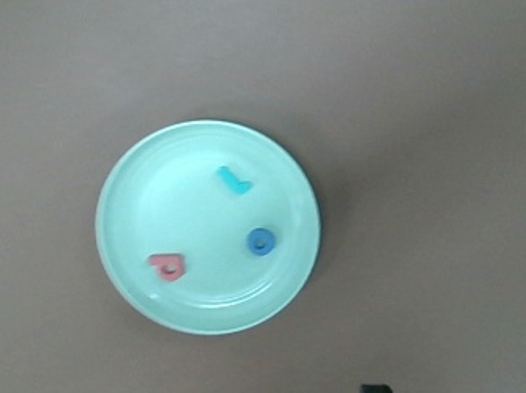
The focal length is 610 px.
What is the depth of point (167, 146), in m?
0.545
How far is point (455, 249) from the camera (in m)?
0.556
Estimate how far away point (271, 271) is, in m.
0.561
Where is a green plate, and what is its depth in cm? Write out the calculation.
Pixel: (208, 213)
Edges: (96, 227), (318, 227)
Span in the image = 318 - 96 = 222 px
True span ≈ 19.8 cm
Depth = focal length × true span / span in the image = 610 × 19.8 / 222 = 54.4 cm
